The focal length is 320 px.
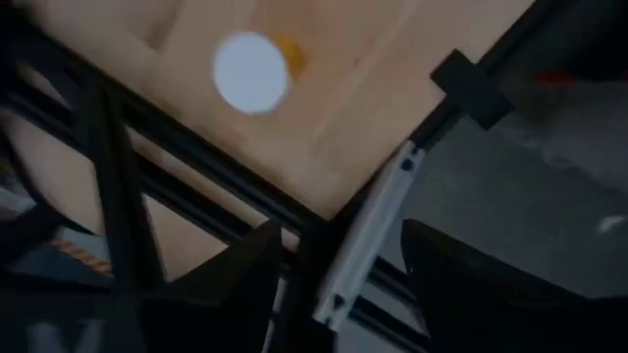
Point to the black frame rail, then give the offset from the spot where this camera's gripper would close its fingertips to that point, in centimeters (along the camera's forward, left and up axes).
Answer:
(389, 274), offset (19.2, -5.9, -7.1)

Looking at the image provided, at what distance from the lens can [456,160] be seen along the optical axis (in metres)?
0.26

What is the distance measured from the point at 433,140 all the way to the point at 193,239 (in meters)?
0.24

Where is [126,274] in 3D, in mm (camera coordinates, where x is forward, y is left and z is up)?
(163, 98, -49)

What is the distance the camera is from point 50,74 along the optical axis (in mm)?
248

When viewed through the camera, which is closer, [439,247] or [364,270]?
[439,247]

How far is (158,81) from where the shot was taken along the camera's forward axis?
0.26 metres

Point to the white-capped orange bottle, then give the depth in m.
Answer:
(253, 72), 0.183 m

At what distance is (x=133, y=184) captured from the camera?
0.20 m

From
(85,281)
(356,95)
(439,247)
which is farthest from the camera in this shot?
(85,281)

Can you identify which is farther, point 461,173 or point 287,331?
point 461,173

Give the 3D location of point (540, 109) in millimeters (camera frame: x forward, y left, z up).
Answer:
(232, -165, 52)

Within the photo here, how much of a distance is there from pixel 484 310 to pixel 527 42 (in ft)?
0.72

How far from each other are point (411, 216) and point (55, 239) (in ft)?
1.25

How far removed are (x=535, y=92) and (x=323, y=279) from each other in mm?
205

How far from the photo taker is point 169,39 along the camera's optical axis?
24.5 cm

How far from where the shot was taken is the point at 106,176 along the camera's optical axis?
0.652 ft

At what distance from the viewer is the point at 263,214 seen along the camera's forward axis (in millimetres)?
289

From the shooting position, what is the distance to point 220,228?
301 millimetres
